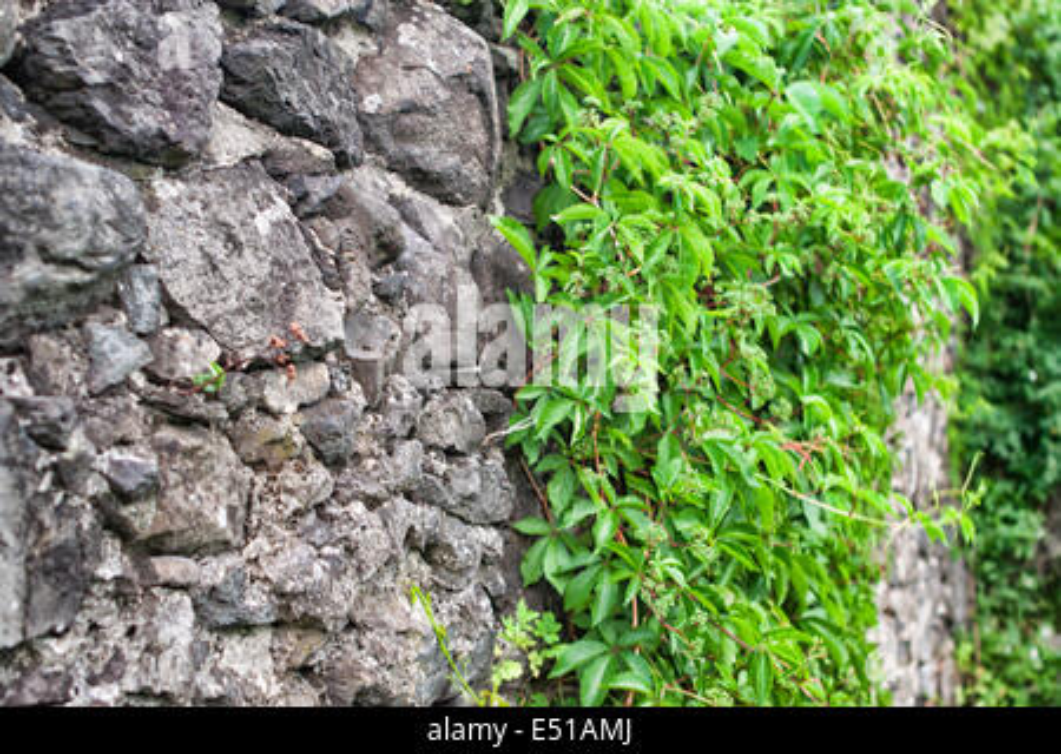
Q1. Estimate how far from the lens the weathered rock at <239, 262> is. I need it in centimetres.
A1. 212.0 centimetres.

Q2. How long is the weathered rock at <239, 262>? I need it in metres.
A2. 0.350 metres.

